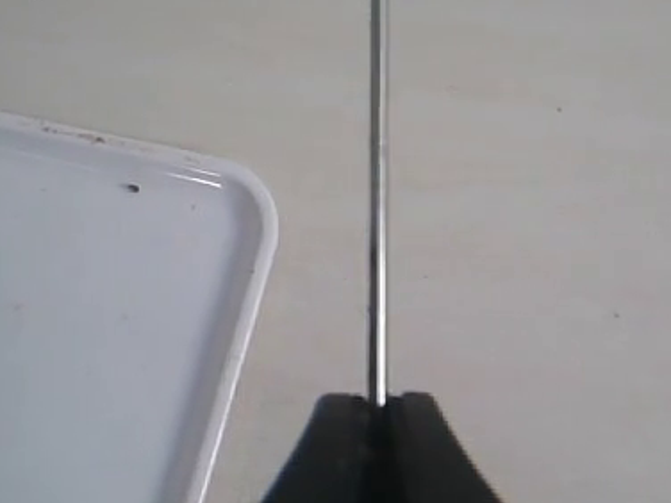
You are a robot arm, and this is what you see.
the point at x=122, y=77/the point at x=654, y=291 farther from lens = the point at x=122, y=77
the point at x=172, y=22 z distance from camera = 39 cm
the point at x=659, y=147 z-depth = 34 cm
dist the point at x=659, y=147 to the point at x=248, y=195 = 16 cm
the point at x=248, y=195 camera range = 36 cm
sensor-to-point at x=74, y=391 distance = 36 cm
